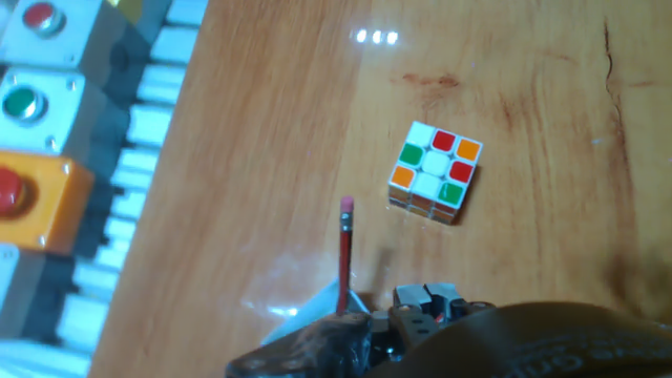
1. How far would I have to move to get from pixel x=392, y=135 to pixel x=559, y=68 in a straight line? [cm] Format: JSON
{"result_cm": 16.1}
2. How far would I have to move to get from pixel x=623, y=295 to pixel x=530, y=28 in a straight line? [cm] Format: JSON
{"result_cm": 24.6}
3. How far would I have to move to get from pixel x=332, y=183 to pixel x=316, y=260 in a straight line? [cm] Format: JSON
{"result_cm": 6.9}
